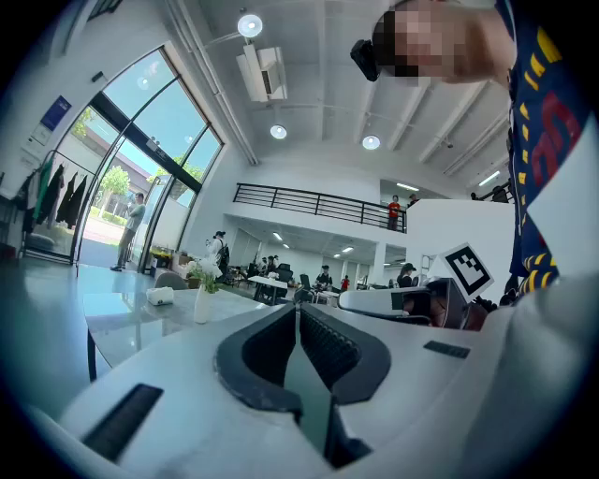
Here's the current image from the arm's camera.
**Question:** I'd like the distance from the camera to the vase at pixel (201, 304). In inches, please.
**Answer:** I'd estimate 23.4 in.

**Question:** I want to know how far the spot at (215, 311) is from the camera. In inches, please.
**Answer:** Looks like 31.1 in.

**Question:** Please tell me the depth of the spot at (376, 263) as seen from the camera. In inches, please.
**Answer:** Maybe 155.0 in.

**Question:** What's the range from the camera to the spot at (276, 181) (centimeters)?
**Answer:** Depth: 506.5 cm.

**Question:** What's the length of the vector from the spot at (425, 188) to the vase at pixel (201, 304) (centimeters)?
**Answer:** Roughly 726.2 cm in a straight line.

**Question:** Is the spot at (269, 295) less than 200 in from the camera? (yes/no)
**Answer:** Yes

